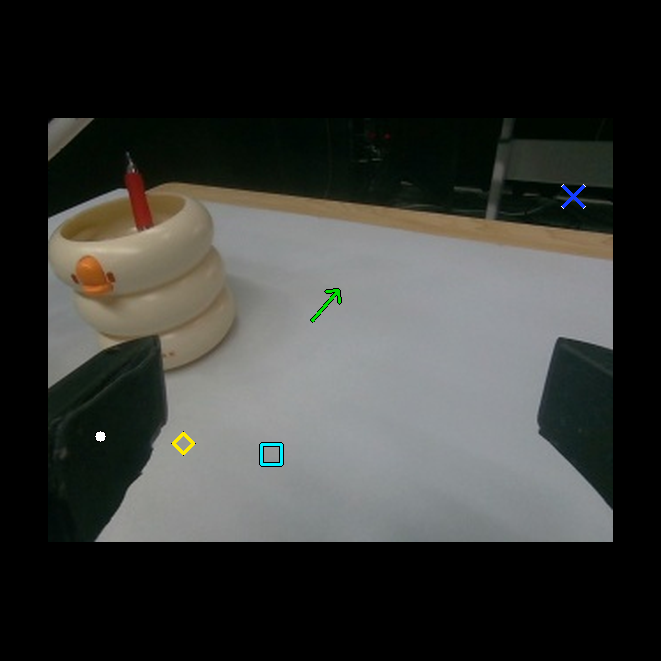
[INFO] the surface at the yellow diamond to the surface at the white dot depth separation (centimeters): 15.7
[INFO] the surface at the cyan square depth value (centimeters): 20.9
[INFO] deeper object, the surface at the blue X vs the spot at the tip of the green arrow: surface at the blue X
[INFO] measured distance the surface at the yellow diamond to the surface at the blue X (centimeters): 208.7
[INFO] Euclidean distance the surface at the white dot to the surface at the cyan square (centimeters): 15.7
